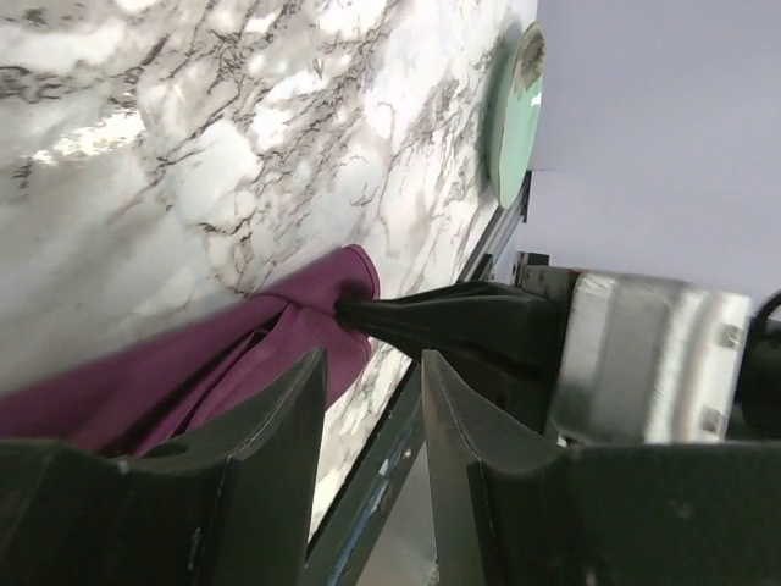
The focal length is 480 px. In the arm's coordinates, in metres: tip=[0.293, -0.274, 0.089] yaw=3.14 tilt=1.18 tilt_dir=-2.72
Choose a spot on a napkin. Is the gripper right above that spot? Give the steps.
Napkin: pixel (209, 372)
Going straight down, the gripper lands at: (196, 311)
Gap right in the image ≈ -0.007 m (measured in the arm's xy plane; from this camera angle, the point appears right of the landing spot)
Gap up in the image ≈ -0.021 m
Image right, in the arm's axes = (cos(yaw), sin(yaw)) = (cos(3.14), sin(3.14)) = (-1.000, 0.002)
Image up, in the arm's axes = (-sin(yaw), cos(yaw)) = (-0.002, -1.000)
Move = gap right · image right + gap up · image up = -0.007 · (-1.000, 0.002) + (-0.021) · (-0.002, -1.000) = (0.007, 0.021) m
New position = tip + move = (0.293, -0.274) + (0.007, 0.021) = (0.300, -0.253) m
Distance to move = √(0.007² + 0.021²) = 0.022 m
Lined up (within 0.02 m)? 0.022 ≥ 0.02, so no
